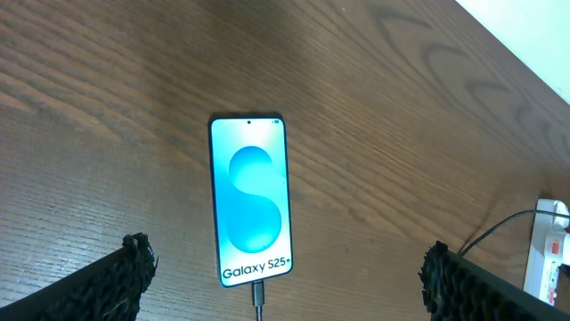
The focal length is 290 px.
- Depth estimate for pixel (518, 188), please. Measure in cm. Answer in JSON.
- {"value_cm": 49.3}
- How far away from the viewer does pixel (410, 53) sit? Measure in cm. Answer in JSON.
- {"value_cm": 37.8}
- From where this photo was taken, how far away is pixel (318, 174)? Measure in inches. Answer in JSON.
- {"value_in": 12.5}
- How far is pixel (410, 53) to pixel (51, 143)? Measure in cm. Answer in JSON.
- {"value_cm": 39.7}
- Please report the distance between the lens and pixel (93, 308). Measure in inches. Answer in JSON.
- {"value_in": 2.9}
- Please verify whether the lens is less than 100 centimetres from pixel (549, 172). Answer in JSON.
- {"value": true}
